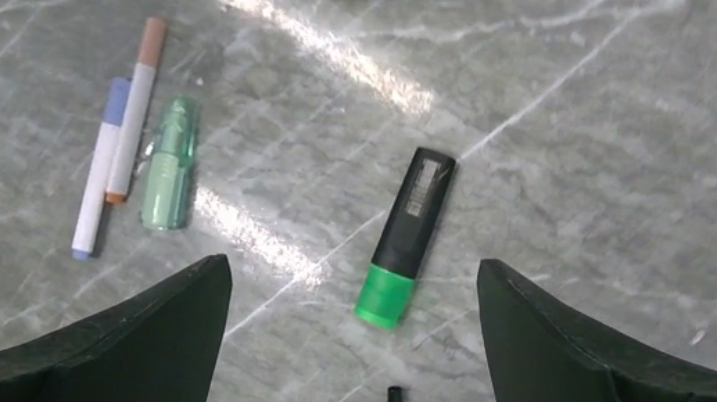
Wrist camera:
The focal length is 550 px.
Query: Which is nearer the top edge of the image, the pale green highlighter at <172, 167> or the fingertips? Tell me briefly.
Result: The pale green highlighter at <172, 167> is closer to the top edge than the fingertips.
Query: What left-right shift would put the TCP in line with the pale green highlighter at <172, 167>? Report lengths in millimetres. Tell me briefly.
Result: From here, 120 millimetres to the left.
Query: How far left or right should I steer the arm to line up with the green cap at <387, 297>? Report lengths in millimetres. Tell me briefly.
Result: I'd say 15 millimetres to the right.
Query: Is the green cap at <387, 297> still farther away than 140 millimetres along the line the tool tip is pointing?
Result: nope
